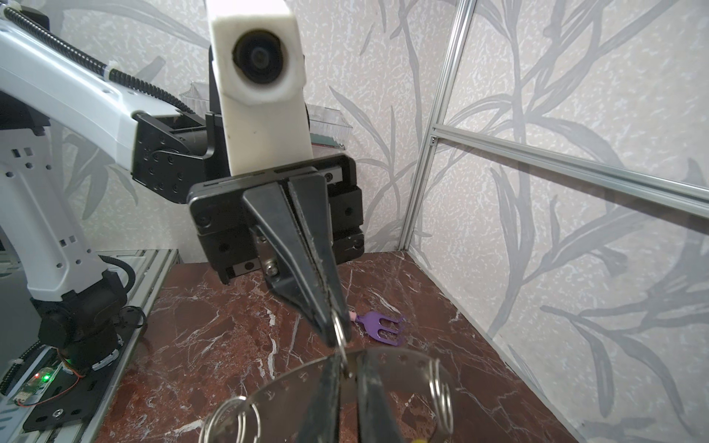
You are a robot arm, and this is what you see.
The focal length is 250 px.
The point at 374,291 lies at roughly 67cm from the camera.
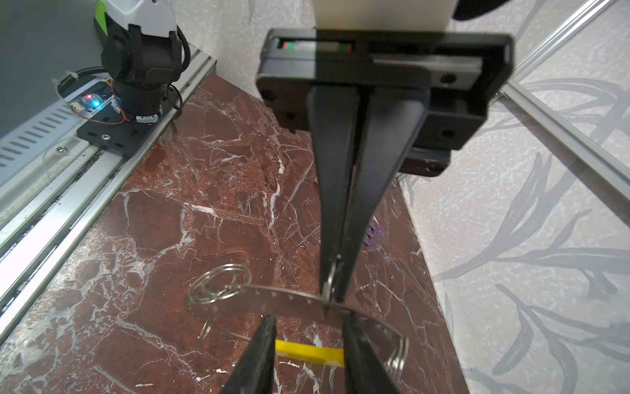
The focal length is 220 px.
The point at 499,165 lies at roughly 59cm from the camera.
